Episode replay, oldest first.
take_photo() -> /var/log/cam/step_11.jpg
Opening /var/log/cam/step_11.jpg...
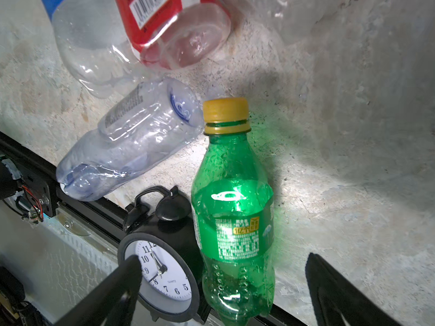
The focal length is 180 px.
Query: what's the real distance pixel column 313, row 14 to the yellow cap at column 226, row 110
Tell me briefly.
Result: Estimated: 79 mm.
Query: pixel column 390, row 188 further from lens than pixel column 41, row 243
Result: No.
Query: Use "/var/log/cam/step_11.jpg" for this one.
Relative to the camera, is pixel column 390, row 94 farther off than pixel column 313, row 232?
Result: No.
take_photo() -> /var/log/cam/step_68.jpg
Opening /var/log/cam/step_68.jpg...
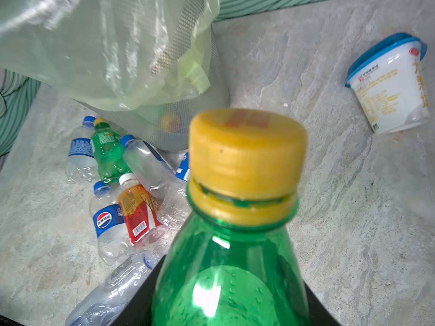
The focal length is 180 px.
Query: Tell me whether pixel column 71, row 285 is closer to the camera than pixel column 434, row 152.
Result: No.
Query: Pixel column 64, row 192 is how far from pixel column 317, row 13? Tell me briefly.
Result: Around 711 mm, point to point.
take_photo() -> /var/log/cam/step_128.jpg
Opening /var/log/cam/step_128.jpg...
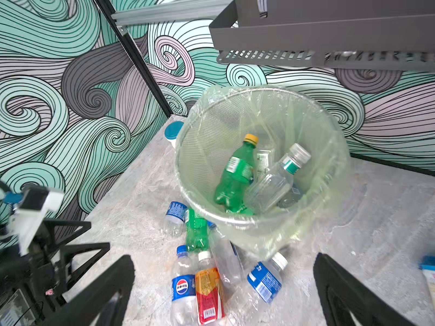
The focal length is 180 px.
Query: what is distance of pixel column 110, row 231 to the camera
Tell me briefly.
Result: Looks like 627 mm.
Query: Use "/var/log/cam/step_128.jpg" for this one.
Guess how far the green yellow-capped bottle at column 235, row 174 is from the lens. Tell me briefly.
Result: Roughly 397 mm from the viewpoint.
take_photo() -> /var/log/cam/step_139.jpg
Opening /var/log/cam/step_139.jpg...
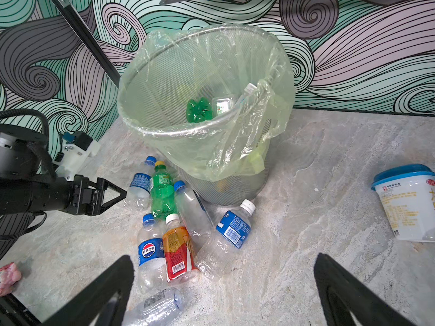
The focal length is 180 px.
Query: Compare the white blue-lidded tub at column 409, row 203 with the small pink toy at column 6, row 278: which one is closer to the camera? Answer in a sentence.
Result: It's the white blue-lidded tub.
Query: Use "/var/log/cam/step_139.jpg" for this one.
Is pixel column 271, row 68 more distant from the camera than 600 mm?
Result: No.
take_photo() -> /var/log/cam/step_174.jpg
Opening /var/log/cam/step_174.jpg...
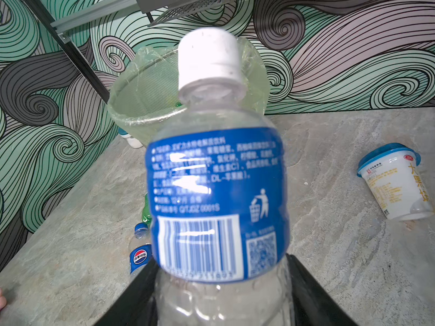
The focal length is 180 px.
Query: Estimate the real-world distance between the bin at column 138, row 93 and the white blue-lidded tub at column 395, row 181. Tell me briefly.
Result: Roughly 508 mm in a straight line.
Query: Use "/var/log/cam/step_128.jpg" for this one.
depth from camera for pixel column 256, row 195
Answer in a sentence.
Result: Its depth is about 389 mm.
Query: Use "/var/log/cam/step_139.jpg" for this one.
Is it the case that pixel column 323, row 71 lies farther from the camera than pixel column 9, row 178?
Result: Yes.
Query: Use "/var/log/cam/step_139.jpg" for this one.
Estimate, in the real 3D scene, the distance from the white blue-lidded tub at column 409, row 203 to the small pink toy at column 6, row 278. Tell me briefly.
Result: Around 887 mm, point to point.
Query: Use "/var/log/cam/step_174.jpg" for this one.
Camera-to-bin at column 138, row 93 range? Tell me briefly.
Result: 391 mm, roughly.
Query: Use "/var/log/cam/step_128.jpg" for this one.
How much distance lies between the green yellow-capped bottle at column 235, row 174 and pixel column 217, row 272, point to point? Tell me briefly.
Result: ~220 mm
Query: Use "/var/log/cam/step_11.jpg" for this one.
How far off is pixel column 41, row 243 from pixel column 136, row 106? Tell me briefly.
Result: ~447 mm
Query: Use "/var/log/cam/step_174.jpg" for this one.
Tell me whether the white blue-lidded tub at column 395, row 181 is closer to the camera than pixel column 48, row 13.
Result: Yes.
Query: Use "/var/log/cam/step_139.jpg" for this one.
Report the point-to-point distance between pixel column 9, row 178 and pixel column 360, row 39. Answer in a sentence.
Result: They're about 689 mm apart.
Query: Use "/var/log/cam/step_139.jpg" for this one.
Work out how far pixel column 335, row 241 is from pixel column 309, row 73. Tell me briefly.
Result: Roughly 412 mm in a straight line.
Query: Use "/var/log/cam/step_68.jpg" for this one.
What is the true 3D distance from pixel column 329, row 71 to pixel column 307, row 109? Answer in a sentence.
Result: I get 90 mm.
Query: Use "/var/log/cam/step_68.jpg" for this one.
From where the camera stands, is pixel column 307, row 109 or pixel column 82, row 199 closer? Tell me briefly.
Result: Pixel column 307, row 109, by the look of it.
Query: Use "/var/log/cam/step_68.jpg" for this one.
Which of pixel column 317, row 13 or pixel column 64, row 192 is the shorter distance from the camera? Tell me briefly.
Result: Pixel column 317, row 13, it seems.
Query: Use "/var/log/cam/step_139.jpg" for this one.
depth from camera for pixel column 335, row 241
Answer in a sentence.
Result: The depth is 358 mm.
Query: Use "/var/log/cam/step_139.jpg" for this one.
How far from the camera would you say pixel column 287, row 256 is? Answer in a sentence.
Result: I'd estimate 368 mm.
